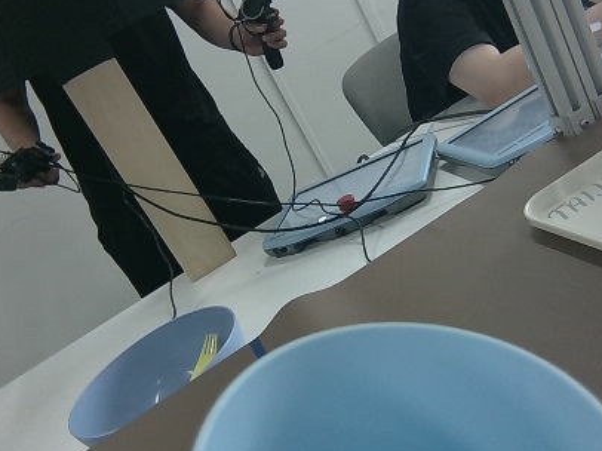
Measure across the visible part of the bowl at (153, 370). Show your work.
Physical span ≈ 19.4 cm
Edges: (69, 424), (233, 315)
Span in the image = √((233 − 69)² + (424 − 315)²) = 197 px
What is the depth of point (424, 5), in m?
1.316
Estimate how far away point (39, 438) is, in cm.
94.5
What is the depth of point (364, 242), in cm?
96.5
